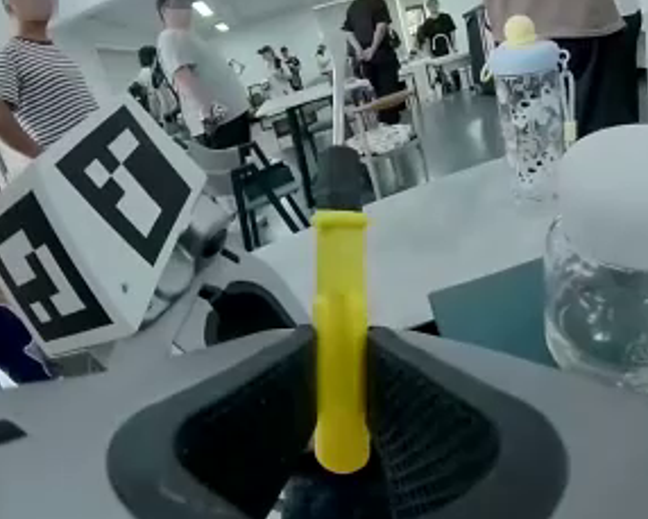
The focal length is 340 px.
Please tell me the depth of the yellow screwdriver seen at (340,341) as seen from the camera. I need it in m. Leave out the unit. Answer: 0.113
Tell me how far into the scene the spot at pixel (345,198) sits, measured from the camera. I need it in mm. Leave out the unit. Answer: 112
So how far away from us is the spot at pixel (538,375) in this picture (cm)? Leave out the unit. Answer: 7.6
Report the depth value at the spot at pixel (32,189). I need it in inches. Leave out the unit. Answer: 3.5
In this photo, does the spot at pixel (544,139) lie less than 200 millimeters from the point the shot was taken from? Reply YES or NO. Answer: NO
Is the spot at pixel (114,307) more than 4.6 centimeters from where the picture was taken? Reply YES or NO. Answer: YES
